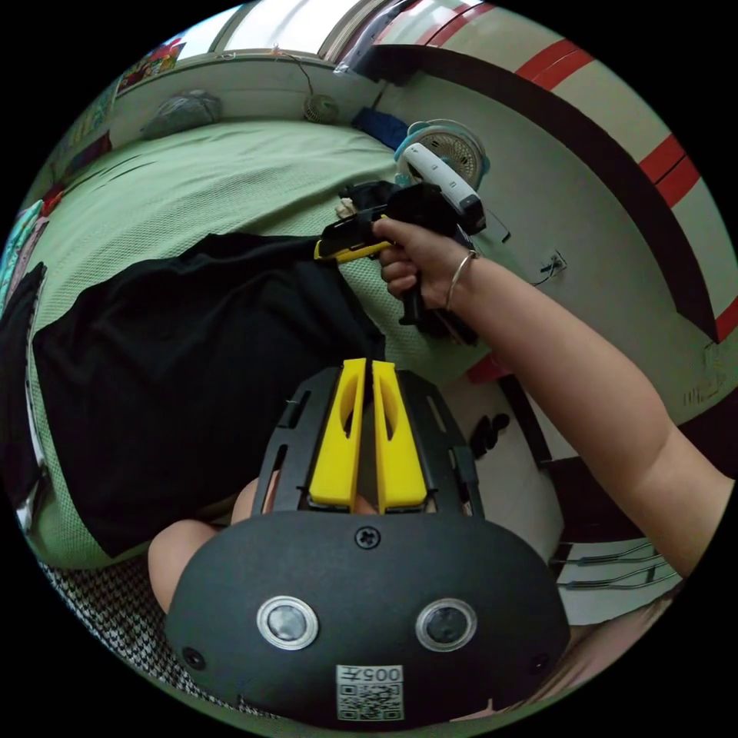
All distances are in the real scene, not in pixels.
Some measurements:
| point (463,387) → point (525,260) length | 0.715 metres. |
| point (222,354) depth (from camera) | 0.176 metres. |
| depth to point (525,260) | 0.813 metres. |
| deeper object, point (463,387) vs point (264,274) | Point (463,387). |
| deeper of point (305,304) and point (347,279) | Point (347,279). |
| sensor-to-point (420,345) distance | 0.305 metres. |
